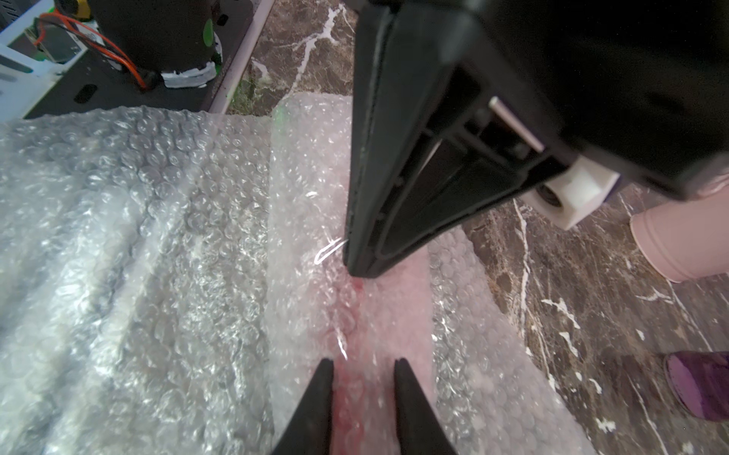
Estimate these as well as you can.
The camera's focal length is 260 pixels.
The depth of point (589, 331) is 9.1 in.
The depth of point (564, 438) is 7.0 in.
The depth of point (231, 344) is 5.2 in.
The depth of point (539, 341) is 8.1 in.
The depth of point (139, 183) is 5.7 in.
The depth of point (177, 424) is 4.5 in.
